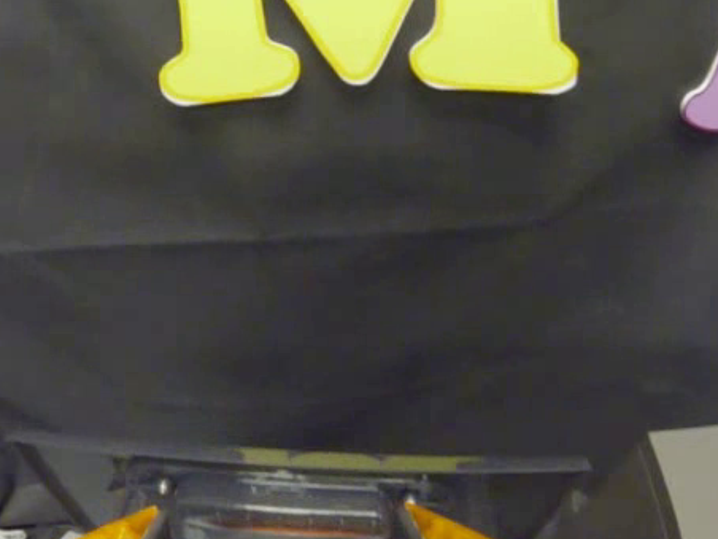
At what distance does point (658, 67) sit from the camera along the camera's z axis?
1.372 ft

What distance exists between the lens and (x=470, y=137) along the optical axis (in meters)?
0.461

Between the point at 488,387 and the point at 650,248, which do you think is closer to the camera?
the point at 650,248

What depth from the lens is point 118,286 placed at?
53.9cm

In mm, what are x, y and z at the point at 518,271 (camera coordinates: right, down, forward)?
(188, -1, 581)

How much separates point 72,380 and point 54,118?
0.446 m

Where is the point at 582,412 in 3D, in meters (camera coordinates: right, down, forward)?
(0.390, 0.267, 0.786)

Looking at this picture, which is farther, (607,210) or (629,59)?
(607,210)

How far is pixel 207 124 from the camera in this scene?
42.8 centimetres

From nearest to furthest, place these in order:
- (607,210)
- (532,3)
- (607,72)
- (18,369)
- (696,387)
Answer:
1. (532,3)
2. (607,72)
3. (607,210)
4. (18,369)
5. (696,387)

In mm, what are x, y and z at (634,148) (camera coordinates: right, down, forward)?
(302, -155, 484)

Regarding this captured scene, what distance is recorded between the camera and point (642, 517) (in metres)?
0.247

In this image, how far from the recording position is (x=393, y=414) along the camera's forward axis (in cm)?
75.1

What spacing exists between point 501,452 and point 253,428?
45.9 centimetres

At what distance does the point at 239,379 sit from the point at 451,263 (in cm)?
33.1

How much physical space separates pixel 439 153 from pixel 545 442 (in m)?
0.668

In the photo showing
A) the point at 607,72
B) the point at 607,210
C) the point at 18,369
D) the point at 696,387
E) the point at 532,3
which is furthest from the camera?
the point at 696,387

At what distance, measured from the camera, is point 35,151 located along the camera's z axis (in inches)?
16.55

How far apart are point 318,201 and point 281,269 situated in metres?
0.102

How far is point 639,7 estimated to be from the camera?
0.374 m

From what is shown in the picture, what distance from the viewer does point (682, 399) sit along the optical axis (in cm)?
74.2

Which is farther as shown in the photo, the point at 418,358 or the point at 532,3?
the point at 418,358

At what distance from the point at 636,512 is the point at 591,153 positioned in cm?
39.0
